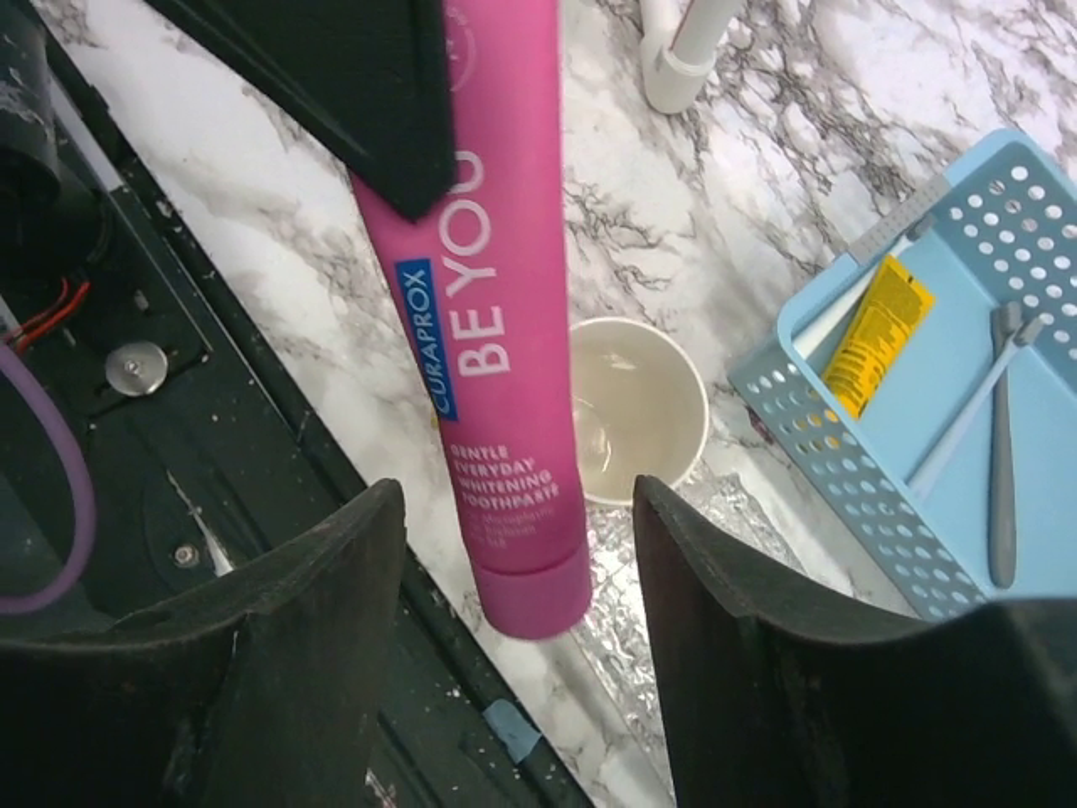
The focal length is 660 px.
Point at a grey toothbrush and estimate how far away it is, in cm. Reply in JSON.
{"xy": [1007, 315], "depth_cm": 42.6}
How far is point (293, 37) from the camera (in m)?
0.100
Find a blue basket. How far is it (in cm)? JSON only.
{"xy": [997, 244], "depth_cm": 41.7}
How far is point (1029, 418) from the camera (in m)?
0.427
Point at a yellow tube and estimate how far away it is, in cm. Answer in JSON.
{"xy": [896, 303], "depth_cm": 41.4}
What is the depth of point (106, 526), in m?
0.329
